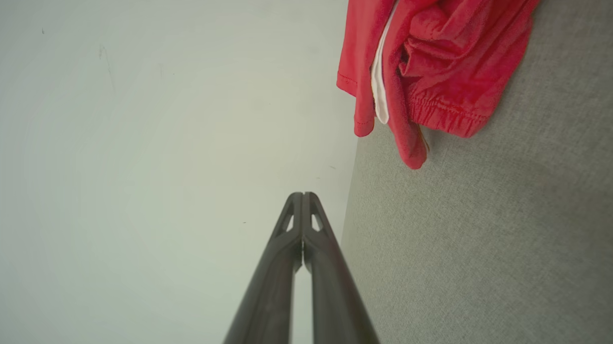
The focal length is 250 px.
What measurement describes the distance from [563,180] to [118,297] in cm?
110.9

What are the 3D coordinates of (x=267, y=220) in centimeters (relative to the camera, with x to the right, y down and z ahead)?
(-10.9, 13.8, 69.9)

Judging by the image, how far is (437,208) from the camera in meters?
0.19

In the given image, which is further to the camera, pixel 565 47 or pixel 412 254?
pixel 412 254

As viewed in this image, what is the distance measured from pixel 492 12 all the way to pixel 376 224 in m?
0.24

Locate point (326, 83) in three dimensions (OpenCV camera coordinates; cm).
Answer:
(4.4, -19.3, 53.9)

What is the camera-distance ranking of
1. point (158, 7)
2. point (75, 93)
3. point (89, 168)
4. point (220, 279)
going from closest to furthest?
point (158, 7) < point (75, 93) < point (89, 168) < point (220, 279)

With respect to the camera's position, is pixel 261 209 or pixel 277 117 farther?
pixel 261 209

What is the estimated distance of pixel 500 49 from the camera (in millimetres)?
119

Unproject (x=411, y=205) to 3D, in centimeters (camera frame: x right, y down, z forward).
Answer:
(9.5, 3.0, 22.2)

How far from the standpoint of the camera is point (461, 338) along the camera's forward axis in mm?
161

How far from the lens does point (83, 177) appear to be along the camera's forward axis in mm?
609

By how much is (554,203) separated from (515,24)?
86 mm

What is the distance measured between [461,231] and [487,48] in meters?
0.11

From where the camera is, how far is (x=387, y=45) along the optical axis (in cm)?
14.5

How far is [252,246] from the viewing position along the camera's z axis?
2.278 feet

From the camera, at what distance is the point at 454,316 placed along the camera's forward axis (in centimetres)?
16.8

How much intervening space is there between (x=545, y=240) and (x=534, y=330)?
4.7cm

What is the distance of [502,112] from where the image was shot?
132mm

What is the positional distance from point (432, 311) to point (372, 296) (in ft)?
0.43

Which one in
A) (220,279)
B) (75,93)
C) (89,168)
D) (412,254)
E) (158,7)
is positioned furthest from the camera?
(220,279)

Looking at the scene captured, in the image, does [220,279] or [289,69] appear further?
[220,279]

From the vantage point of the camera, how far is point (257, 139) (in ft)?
1.95
